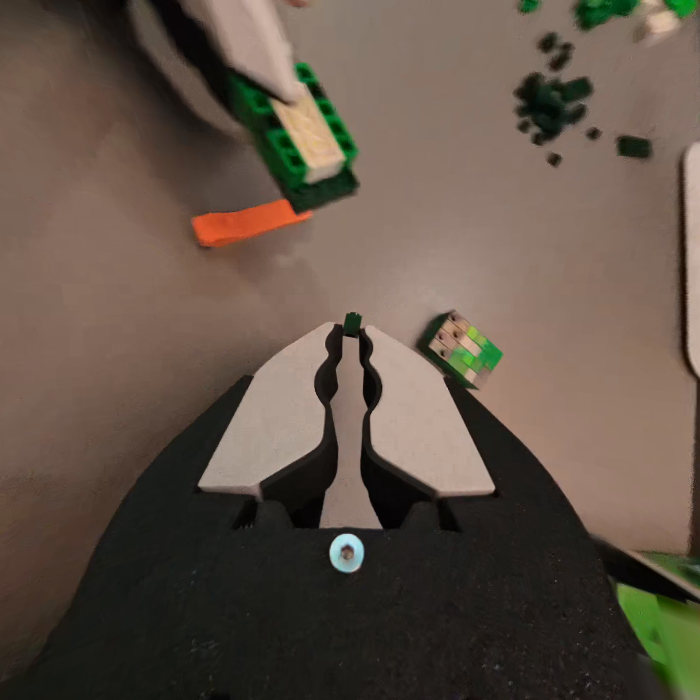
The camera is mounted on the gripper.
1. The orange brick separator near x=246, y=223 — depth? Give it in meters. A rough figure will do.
0.18 meters
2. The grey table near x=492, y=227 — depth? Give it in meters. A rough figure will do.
0.23 meters
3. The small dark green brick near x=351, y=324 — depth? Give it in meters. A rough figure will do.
0.14 meters
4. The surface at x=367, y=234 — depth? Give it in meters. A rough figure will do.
0.21 meters
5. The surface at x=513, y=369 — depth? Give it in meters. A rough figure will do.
0.23 meters
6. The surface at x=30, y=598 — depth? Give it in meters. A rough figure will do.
0.15 meters
